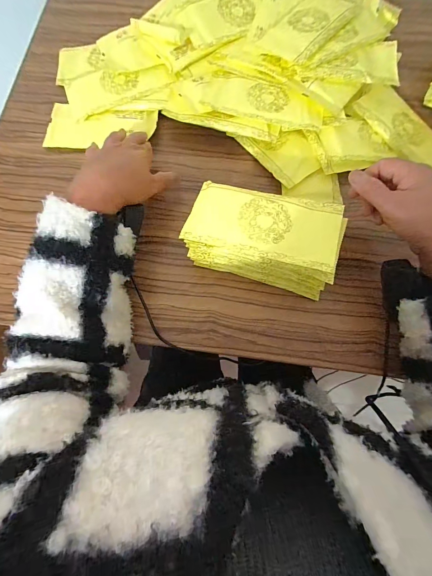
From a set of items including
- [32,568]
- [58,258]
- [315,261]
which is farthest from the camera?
[315,261]

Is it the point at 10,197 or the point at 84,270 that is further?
the point at 10,197

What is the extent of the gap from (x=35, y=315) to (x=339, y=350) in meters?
0.36

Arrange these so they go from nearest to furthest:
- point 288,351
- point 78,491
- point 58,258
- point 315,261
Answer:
point 78,491 < point 58,258 < point 315,261 < point 288,351

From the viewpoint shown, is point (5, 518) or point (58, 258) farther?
point (58, 258)

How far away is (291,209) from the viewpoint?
0.32 m

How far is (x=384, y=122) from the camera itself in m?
0.42

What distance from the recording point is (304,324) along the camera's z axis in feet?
1.21

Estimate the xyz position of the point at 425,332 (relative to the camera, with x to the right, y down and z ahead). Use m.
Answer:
(0.218, 0.046, 0.292)

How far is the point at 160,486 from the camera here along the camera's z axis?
0.14 m

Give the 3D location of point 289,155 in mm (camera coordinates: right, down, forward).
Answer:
(109, -196, 414)

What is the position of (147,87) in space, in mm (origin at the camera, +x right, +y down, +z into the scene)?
(-107, -313, 438)

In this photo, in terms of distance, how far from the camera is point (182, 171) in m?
0.43

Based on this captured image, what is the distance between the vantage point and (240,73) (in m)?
0.42

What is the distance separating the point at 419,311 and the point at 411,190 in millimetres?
124

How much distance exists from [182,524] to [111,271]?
0.770 ft

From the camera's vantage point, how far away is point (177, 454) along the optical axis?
15.8 centimetres

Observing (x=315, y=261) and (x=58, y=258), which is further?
(x=315, y=261)

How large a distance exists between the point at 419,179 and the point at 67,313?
38.1cm

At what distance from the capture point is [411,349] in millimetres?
314

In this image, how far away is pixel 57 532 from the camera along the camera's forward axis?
0.13 meters

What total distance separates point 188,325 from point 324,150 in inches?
12.37

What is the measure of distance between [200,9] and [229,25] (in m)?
0.05
